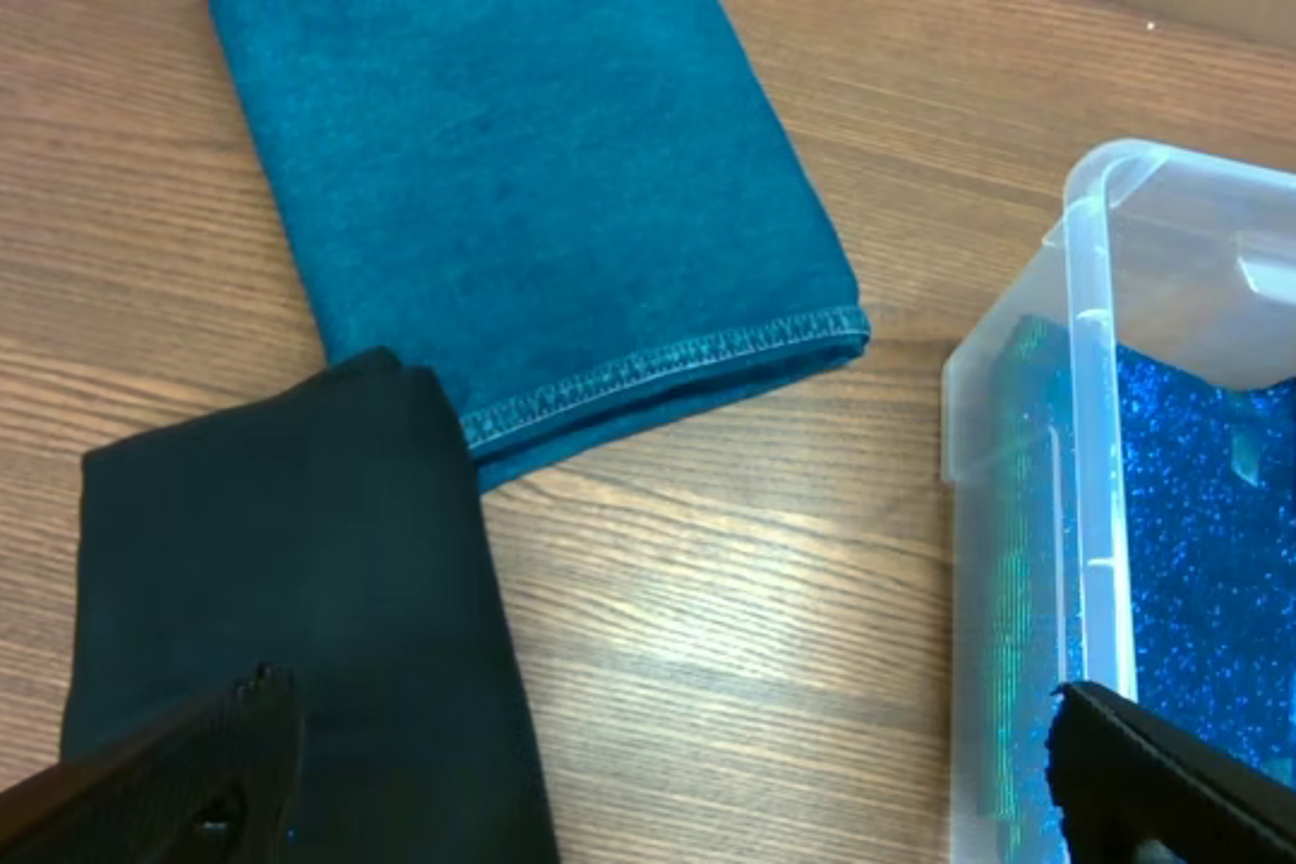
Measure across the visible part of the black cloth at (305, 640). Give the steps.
True span: about 14.2 cm
Endpoints: (69, 693), (500, 597)
Span in pixels = sqrt((500 - 69)^2 + (693 - 597)^2) = 442 px
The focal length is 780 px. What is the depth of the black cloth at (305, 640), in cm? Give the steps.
Depth = focal length * true span / span in pixels = 780 * 14.2 / 442 = 25.1 cm
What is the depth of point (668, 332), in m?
0.314
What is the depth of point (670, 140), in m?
0.339
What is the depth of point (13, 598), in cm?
29.6
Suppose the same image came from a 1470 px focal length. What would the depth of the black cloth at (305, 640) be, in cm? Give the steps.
Depth = focal length * true span / span in pixels = 1470 * 14.2 / 442 = 47.2 cm
